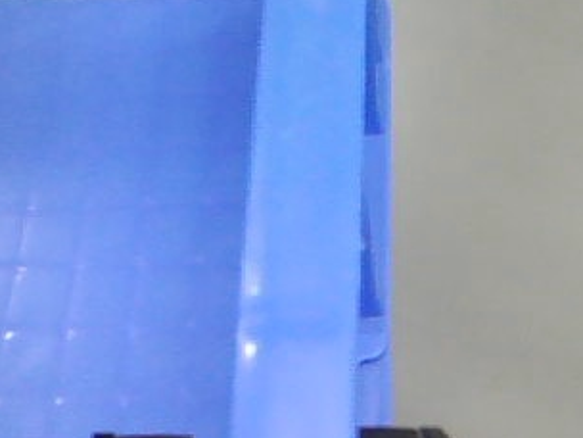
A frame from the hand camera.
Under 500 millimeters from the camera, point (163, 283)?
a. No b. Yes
b. Yes
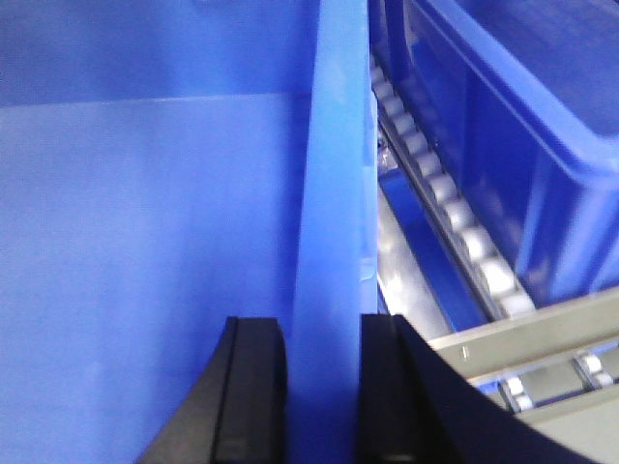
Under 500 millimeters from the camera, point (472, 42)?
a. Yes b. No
a. Yes
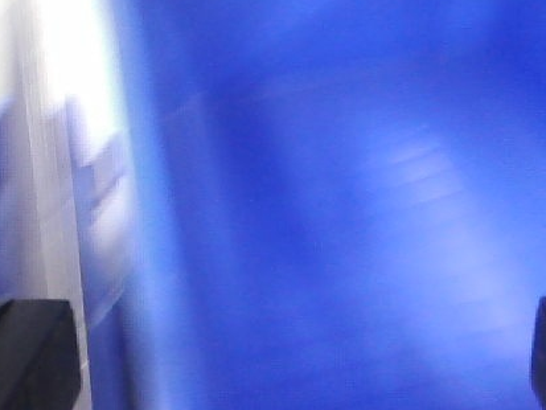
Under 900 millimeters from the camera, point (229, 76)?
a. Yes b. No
a. Yes
